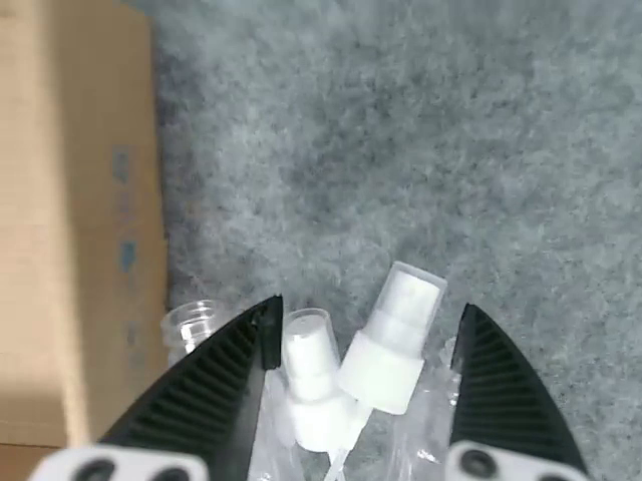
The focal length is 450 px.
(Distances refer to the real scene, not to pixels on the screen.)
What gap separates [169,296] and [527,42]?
145 millimetres

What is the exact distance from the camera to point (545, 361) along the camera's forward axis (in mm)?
164

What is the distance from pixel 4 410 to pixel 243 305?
11.5 centimetres

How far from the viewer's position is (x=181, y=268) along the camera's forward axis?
16.0 centimetres

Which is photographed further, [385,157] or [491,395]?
[385,157]

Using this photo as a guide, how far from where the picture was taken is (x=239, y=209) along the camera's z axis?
153 mm

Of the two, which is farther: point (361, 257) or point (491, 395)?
point (361, 257)

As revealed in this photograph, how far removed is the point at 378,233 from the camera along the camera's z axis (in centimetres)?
15.3

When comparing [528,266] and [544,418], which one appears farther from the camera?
[528,266]

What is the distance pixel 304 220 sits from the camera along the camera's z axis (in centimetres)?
15.3

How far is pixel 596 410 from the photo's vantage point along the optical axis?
16.9 centimetres

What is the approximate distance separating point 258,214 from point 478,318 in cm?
7.7

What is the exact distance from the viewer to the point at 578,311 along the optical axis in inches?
6.22

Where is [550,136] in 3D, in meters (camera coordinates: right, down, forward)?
(0.069, -0.033, 0.143)

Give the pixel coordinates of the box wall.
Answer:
(75, 221)

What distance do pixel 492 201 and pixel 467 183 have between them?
0.010 m

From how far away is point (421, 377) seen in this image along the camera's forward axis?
0.168 m

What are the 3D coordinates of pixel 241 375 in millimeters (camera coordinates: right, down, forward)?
(-20, 30, 103)
